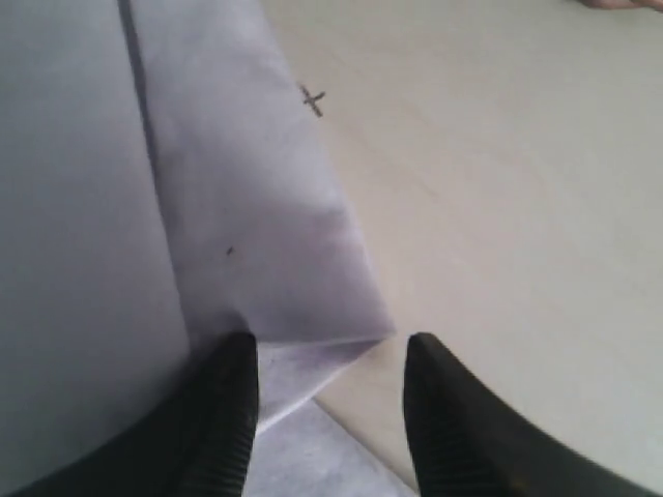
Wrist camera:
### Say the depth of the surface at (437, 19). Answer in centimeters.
Approx. 13.8cm

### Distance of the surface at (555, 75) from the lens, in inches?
Approx. 5.6in

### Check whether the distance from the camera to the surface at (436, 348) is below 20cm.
Yes

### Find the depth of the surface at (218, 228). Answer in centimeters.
Approx. 12.6cm

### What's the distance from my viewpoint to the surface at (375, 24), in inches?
Approx. 5.4in

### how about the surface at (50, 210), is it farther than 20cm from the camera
No

